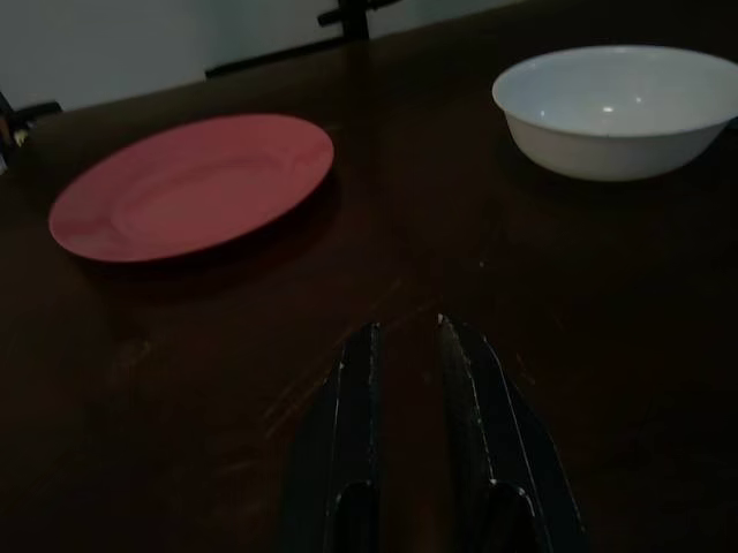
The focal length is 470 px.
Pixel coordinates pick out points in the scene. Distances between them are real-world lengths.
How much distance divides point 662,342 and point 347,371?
6.79 inches

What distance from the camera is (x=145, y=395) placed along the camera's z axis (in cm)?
21.6

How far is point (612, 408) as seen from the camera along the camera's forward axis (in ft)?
0.594

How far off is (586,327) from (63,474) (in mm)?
233

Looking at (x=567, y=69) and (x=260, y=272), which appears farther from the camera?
(x=567, y=69)

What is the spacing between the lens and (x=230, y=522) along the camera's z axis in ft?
0.561

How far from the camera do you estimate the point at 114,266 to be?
303mm

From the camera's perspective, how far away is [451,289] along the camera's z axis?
24.0 centimetres

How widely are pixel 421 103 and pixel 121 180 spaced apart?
0.264 m

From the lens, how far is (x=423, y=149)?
1.181ft

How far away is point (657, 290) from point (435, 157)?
18.2cm

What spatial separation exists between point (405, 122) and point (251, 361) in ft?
0.865

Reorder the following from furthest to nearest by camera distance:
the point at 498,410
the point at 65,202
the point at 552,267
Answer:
the point at 65,202, the point at 552,267, the point at 498,410

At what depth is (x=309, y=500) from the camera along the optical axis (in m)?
0.063

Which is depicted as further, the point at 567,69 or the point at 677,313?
the point at 567,69

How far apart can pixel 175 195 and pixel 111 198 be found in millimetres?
46

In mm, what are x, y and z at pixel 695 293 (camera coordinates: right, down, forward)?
(151, 9, 215)

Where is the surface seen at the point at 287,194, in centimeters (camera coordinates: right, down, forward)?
(-5.6, -5.4, 31.6)

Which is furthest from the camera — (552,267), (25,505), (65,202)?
(65,202)

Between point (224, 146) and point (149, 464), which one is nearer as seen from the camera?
point (149, 464)

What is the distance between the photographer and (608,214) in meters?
0.266

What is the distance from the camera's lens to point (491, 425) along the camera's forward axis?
0.073m

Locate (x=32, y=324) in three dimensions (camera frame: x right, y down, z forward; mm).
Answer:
(-195, 29, 268)
